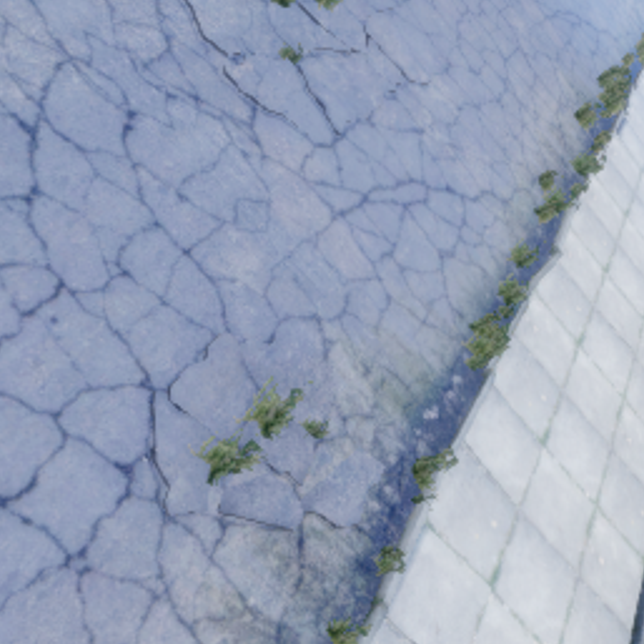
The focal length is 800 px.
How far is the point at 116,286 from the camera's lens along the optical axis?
21.2ft

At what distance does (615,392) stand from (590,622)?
3323 mm

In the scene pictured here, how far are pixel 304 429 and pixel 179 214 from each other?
2097mm

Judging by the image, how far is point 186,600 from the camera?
5766mm

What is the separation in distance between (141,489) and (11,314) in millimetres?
1452

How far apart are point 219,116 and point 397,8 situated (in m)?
4.44

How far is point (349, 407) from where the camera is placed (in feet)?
24.1

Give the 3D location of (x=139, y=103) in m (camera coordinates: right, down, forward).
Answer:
(-1.51, -1.92, 7.39)

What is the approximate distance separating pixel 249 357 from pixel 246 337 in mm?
199

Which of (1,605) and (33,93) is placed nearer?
(1,605)

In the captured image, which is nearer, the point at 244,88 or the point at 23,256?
the point at 23,256

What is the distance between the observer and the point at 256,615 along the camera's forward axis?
19.7ft

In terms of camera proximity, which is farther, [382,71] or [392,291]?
[382,71]

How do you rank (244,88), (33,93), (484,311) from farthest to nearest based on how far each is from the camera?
(484,311), (244,88), (33,93)

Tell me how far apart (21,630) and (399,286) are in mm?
4652

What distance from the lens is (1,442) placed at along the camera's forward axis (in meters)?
5.53

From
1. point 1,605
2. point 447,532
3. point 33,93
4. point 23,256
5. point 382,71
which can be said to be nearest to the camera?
point 1,605

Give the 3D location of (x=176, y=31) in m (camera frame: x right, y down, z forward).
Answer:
(-1.33, -2.84, 8.08)

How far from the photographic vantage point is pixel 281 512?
6.39 meters

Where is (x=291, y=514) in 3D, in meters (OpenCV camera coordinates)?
(-0.16, 1.45, 6.42)

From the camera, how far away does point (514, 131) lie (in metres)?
11.7

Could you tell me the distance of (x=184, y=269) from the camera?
22.7 feet

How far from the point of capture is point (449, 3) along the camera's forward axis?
12.2 m
